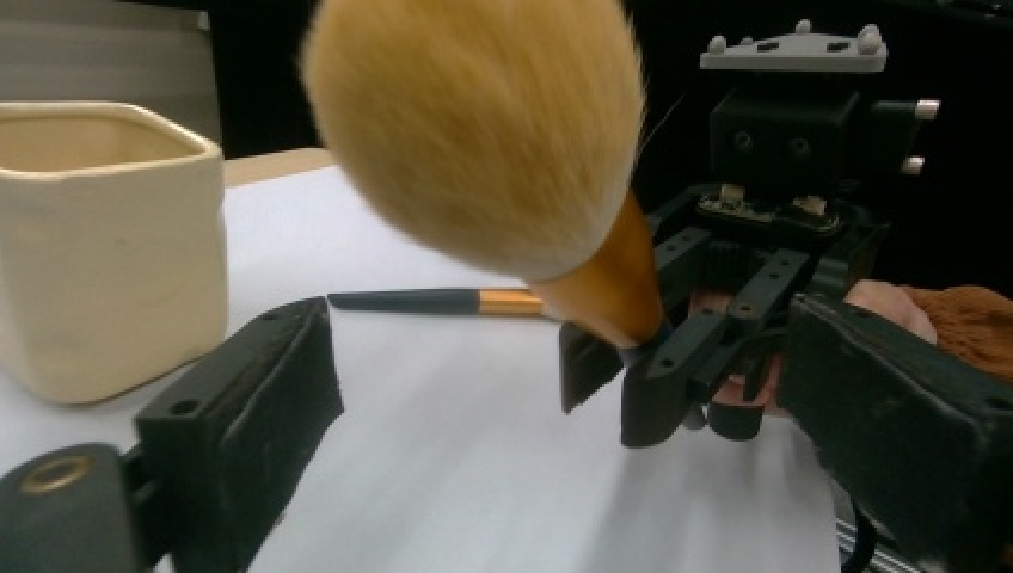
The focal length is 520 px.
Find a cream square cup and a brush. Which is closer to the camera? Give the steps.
Cream square cup: at (113, 273), depth ≈ 20.1 cm
Brush: at (476, 94), depth ≈ 5.3 cm
Compare the depths: 5.3 < 20.1
Closer to the camera: brush
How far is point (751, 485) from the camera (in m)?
0.277
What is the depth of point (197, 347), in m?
0.255
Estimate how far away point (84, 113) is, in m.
0.236
